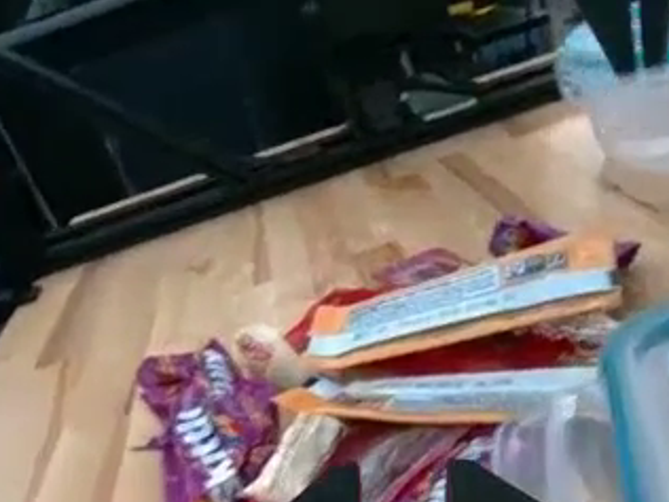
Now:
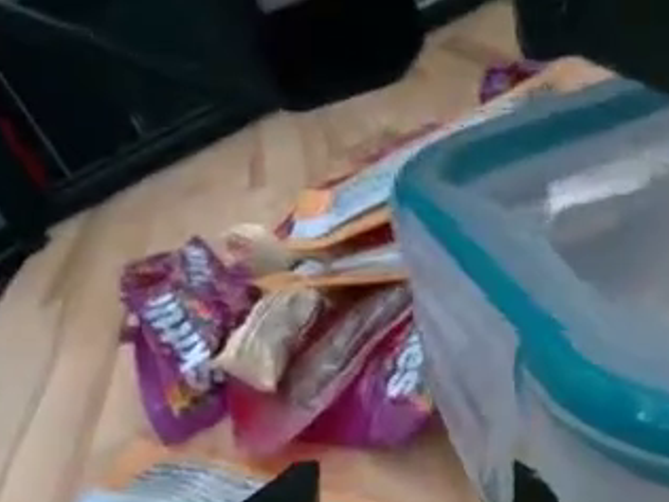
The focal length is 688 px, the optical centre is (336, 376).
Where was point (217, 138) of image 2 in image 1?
[218, 214]
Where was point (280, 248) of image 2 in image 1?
[296, 362]
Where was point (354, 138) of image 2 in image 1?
[360, 245]
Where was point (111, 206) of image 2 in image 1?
[107, 267]
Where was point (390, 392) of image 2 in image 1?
out of view
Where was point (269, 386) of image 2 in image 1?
out of view
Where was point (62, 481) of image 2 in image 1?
out of view
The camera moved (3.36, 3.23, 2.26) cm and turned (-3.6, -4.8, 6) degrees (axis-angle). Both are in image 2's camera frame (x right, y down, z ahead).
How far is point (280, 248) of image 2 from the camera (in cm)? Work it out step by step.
Same point in image 1: (296, 362)
Lens distortion: small
Corrected for the turn = (296, 362) rotated by (3.6, 4.8, -6) degrees = (350, 320)
Disparity in y = 320 - 248 = 72 px
Pixels from centre = 320 - 376 = -56 px
Depth = (focal length * move down - pixels from centre * move ahead) / disparity = (688 * 3.23 - (-56) * 2.26) / 72 = (2222.24 - (-126.56)) / 72 = 2348.8 / 72 = 32.6 cm
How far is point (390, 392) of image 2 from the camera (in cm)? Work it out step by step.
Same point in image 1: out of view, so can't triangulate
Depth ~ 20.4 cm
